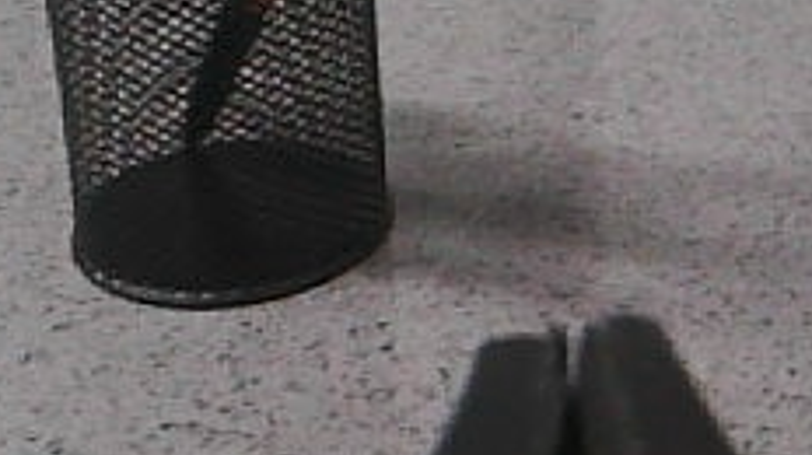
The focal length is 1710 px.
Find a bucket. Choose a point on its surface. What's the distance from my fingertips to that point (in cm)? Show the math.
Where the fingertips would meet: at (590, 453), depth ≈ 11.7 cm
Bucket: at (218, 78), depth ≈ 39.3 cm
Ahead = object depth - fingertip depth = 39.3 - 11.7 = 27.6 cm
Right of the fingertips ≈ -8.4 cm
Down from the fingertips ≈ -1.1 cm
Straight-line distance = √(ahead² + right² + down²) = √(27.6² + (-8.4)² + (-1.1)²) = 28.9 cm
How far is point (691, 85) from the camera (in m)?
0.523
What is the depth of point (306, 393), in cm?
38.1
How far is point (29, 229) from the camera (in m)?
0.448
